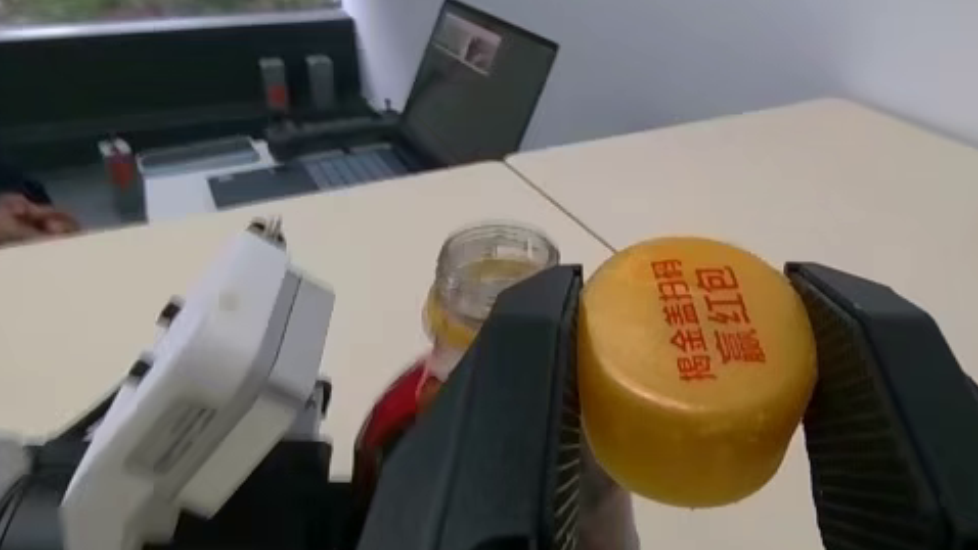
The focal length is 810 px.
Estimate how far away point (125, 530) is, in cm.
14.6
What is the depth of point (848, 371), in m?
0.079
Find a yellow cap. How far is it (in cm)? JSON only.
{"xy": [696, 367], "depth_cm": 8.3}
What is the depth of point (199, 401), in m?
0.136
